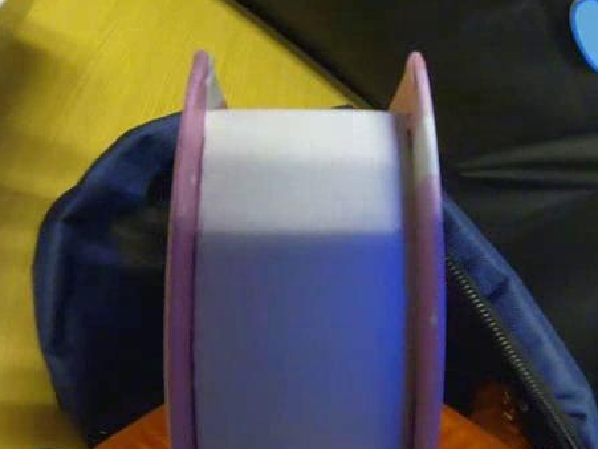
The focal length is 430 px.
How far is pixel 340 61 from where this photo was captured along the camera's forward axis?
20.82 inches

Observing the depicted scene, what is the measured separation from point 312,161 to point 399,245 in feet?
0.078

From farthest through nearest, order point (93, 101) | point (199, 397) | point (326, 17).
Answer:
point (326, 17)
point (93, 101)
point (199, 397)

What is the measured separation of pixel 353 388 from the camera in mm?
70

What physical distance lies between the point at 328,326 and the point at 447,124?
490 mm

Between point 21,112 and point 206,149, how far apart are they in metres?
0.260

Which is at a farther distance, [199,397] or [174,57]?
[174,57]

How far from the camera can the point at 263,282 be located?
74 millimetres

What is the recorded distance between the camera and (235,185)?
0.077 metres

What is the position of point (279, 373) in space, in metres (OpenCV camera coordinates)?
(-0.004, 0.030, 0.070)

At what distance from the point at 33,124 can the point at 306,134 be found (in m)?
0.269

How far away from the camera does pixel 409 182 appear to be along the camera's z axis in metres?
0.078

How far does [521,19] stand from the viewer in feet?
1.166

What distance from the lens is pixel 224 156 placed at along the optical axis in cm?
7.9

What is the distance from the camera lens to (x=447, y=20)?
39.4 centimetres

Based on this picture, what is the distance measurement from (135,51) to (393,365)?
374 mm

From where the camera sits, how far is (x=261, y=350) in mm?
71

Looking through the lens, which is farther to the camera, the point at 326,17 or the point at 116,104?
the point at 326,17

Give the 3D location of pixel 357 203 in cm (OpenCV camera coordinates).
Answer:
(1.1, -0.4, 7.7)

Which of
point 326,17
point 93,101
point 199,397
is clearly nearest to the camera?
point 199,397

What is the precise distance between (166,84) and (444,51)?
0.308m

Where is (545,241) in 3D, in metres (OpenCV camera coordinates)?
(0.336, 0.030, 0.512)

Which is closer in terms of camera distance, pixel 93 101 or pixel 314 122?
pixel 314 122
